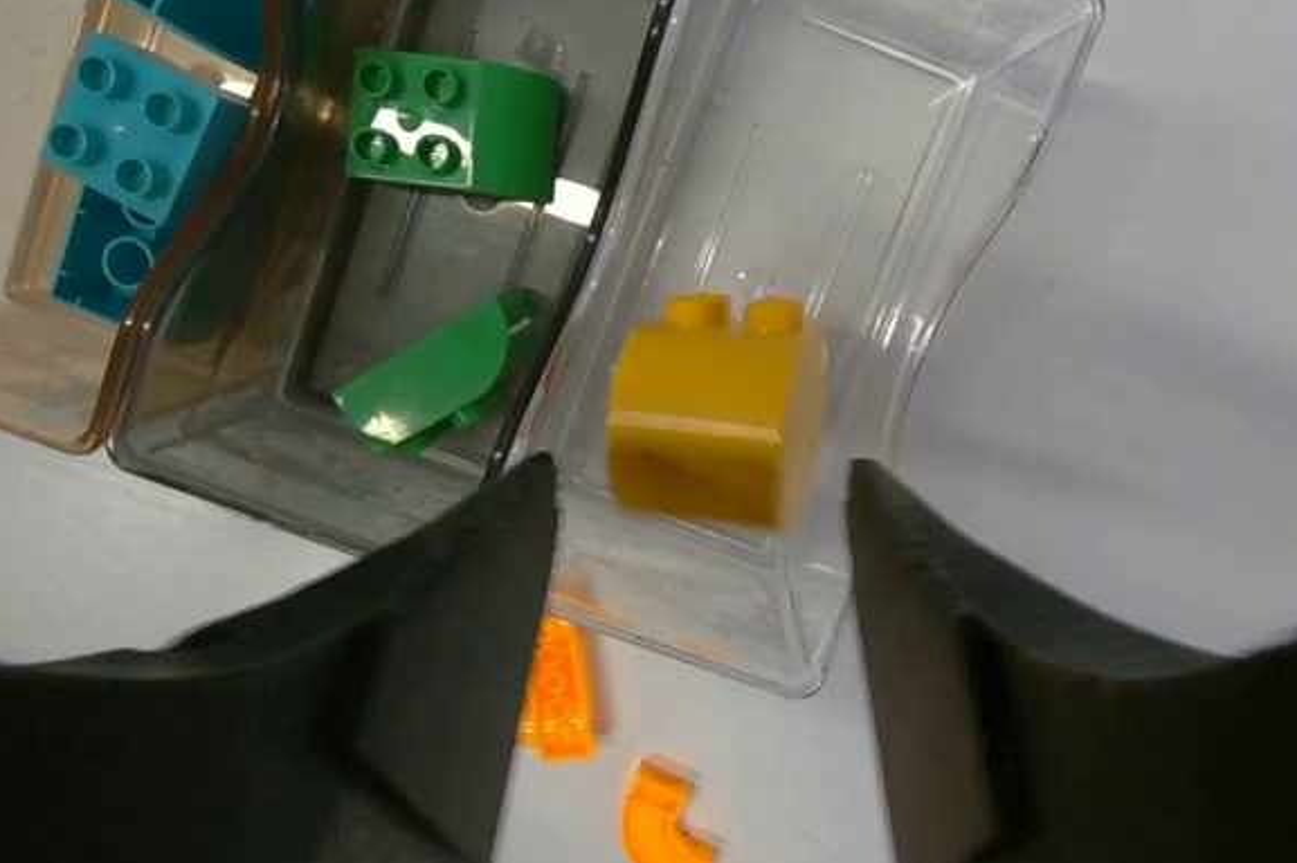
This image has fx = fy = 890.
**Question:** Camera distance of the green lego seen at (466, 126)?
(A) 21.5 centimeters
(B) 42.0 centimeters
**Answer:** A

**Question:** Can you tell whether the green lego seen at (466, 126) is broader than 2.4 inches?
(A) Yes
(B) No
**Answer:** B

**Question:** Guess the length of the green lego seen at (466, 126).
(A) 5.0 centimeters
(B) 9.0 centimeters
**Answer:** A

